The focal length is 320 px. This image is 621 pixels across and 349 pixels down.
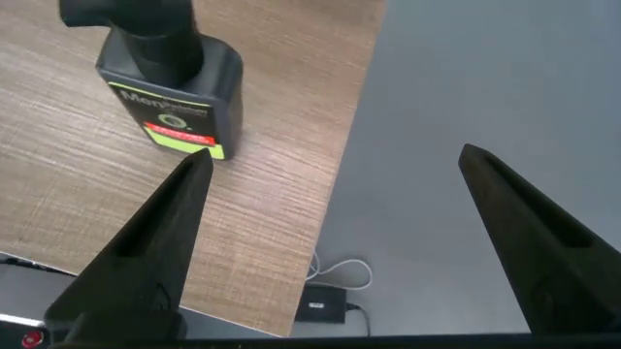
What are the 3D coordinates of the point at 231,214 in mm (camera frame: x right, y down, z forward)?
(-61, 32, 247)

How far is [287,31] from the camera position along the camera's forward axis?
1.004 feet

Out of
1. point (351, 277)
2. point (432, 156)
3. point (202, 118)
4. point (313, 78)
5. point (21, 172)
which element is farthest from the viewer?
point (432, 156)

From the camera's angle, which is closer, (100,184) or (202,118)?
(202,118)

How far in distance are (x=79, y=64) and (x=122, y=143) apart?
0.250ft

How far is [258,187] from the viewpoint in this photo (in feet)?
0.845

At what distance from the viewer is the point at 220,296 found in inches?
9.09

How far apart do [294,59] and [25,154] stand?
0.729ft

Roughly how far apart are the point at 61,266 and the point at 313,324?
0.763 m

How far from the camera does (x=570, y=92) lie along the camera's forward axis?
4.571ft

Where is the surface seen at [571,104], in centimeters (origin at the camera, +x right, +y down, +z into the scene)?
(114.2, -30.1, 137.2)

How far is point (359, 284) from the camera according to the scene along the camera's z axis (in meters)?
0.939

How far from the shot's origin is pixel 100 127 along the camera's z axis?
0.239 m

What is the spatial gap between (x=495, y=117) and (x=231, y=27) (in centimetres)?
125.1

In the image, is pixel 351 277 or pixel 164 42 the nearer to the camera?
pixel 164 42

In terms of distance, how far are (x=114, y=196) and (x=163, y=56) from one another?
142 mm

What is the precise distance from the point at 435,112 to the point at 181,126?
1.144m

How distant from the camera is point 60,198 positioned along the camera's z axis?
0.724 feet

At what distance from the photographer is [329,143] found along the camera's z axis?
28.4 cm

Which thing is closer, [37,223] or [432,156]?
[37,223]

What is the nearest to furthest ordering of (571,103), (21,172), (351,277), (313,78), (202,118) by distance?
(202,118)
(21,172)
(313,78)
(351,277)
(571,103)

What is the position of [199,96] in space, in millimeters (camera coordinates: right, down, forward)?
(-55, -39, 159)

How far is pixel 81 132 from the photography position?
0.235m
